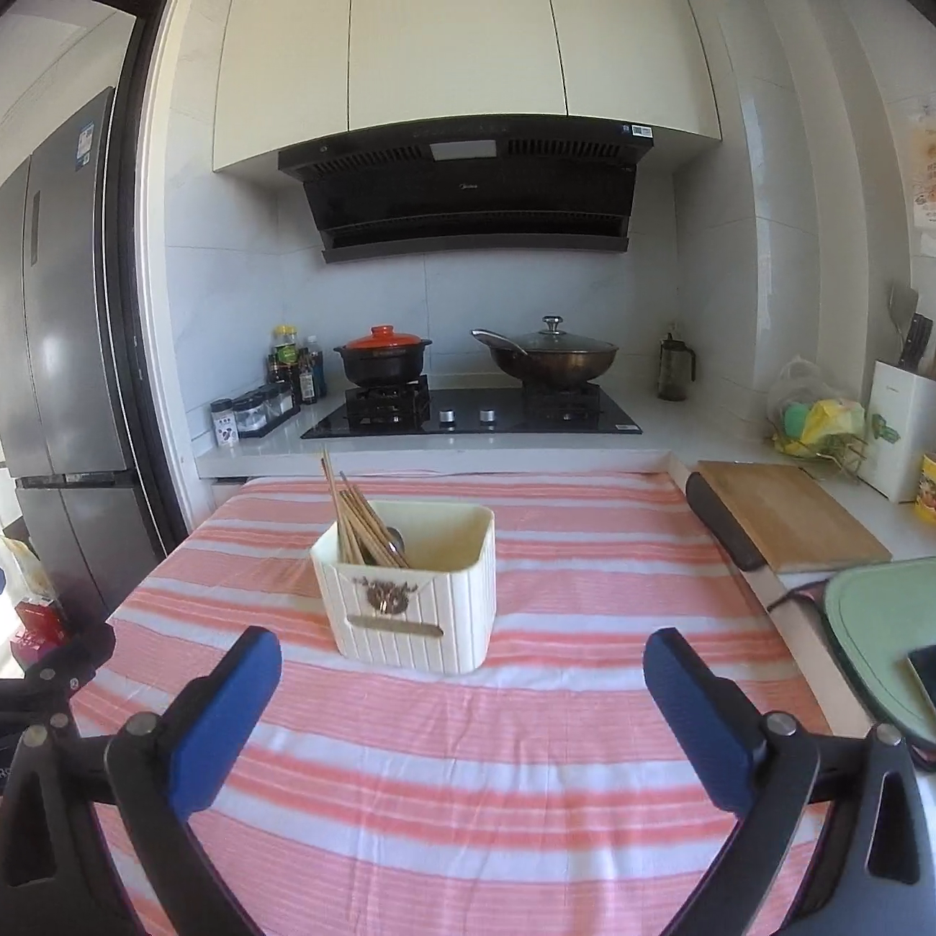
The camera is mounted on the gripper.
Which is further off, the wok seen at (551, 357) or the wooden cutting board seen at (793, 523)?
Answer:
the wok
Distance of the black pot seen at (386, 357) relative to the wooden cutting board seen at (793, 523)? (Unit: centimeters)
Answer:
90.4 cm
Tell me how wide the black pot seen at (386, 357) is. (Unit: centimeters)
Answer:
21.1 cm
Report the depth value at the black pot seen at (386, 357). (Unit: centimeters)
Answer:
101.1 cm
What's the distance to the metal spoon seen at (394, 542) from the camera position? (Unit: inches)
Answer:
18.9 in
